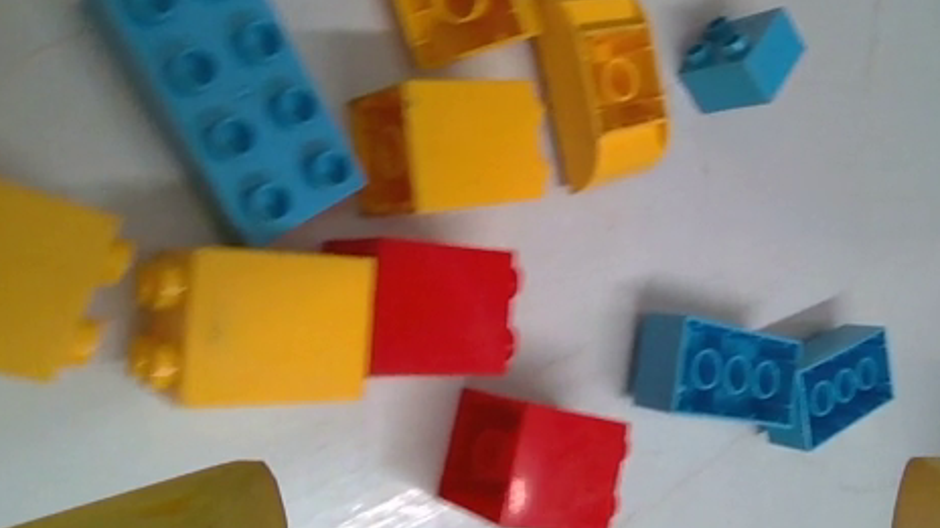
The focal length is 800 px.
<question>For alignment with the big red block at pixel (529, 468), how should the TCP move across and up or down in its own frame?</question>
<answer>left by 1.4 centimeters and down by 7.8 centimeters</answer>
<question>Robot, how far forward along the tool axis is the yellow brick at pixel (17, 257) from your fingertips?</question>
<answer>5.0 centimeters</answer>
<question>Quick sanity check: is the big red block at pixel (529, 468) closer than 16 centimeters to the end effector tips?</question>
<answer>yes</answer>
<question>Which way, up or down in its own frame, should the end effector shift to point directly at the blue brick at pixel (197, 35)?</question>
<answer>up</answer>
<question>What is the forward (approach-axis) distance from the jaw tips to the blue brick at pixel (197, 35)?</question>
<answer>9.8 centimeters</answer>
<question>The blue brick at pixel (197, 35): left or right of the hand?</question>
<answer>left</answer>
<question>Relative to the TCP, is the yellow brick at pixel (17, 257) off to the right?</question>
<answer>no</answer>
